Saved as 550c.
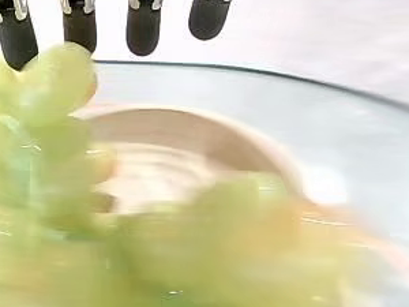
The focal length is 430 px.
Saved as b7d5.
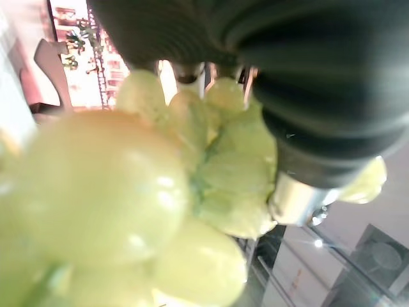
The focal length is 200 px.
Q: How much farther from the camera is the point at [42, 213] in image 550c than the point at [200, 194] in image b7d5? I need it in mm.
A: 49 mm
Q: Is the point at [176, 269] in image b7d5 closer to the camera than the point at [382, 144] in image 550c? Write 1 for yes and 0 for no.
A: 1
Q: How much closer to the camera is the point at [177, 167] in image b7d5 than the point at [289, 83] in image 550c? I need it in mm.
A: 225 mm
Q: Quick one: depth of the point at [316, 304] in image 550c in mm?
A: 123 mm
